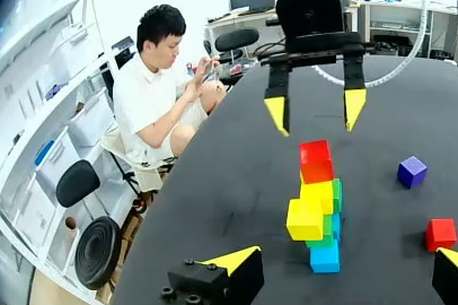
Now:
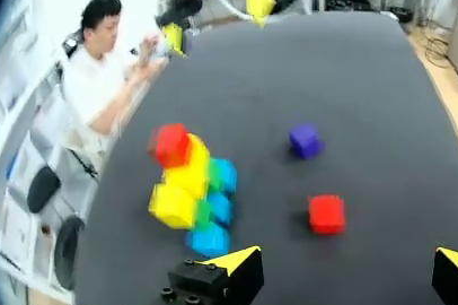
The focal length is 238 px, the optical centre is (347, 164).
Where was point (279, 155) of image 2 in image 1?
[383, 181]
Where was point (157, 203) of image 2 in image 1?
[289, 214]
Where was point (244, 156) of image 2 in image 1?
[349, 181]
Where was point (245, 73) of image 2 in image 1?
[332, 105]
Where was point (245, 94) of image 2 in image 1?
[337, 124]
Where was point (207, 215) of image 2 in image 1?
[329, 230]
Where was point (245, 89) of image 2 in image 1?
[336, 120]
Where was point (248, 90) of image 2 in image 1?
[340, 121]
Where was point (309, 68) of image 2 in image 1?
[394, 107]
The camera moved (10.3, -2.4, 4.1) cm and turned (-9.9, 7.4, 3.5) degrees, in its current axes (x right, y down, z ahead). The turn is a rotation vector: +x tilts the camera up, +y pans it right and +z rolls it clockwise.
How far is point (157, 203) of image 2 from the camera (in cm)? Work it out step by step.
Match in image 1: (289, 214)
Lens distortion: too large to triangulate
Estimated depth ≈ 17.4 cm
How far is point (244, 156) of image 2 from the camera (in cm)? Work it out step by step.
Match in image 1: (349, 181)
Lens distortion: too large to triangulate
Estimated depth ≈ 31.8 cm
